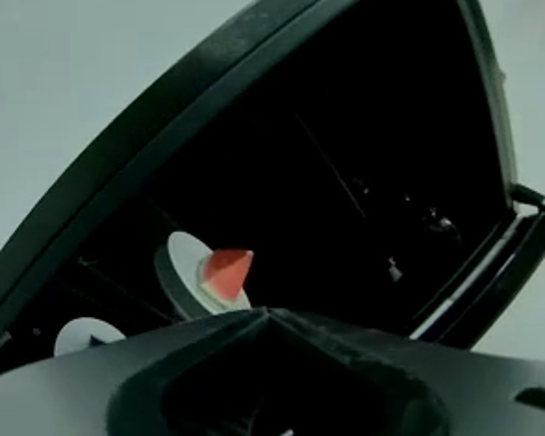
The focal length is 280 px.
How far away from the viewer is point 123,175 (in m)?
0.136

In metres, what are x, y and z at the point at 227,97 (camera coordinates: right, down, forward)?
(-0.023, -0.061, 0.131)

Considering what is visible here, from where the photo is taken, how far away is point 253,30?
121 millimetres

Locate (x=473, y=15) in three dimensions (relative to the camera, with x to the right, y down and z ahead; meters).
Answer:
(0.164, -0.154, 0.160)

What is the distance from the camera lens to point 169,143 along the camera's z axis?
13.6cm

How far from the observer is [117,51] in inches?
12.38

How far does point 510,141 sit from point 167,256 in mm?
396

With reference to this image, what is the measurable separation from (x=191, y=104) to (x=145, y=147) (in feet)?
0.108

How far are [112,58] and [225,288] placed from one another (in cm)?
34.4

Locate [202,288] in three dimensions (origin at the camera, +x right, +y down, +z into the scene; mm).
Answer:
(-77, 81, 310)

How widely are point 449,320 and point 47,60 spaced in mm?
640

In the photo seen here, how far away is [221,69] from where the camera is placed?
126mm

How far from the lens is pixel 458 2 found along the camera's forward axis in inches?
5.96

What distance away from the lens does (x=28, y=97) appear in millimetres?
291

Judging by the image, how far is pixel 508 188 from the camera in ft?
0.898

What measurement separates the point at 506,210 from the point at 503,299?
0.356 feet

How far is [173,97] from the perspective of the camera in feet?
0.416
